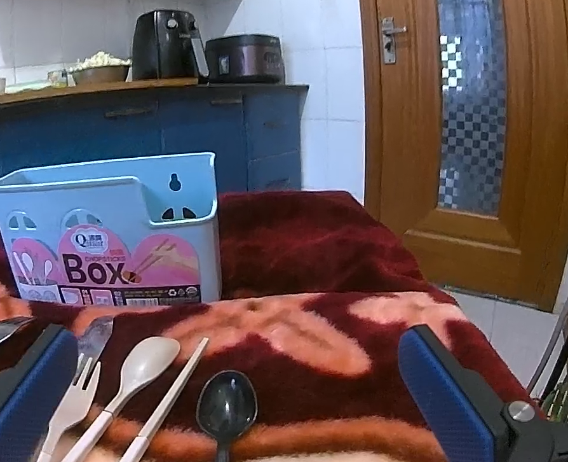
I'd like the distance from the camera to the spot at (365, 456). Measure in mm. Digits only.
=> 156
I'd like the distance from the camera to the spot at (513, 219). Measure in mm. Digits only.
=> 1284
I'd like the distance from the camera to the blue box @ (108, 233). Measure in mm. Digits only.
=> 265
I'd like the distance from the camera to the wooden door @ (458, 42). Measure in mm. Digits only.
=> 1201
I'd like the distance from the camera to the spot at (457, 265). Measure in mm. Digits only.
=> 1445
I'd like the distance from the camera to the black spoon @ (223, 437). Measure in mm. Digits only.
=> 163
